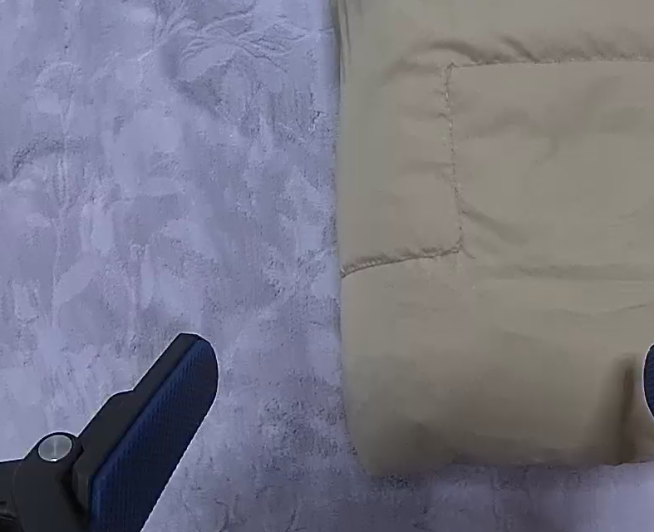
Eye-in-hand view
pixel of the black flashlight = Not in the image
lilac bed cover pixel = [48, 81]
